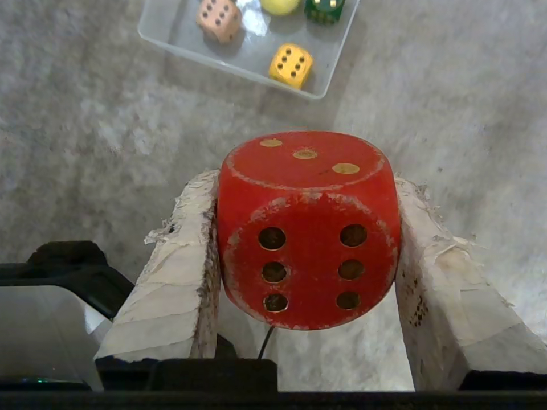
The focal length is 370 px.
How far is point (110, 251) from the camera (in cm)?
57.8
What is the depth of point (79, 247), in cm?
51.8
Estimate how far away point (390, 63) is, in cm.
53.1
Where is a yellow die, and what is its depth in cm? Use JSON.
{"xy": [290, 69], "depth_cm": 48.8}
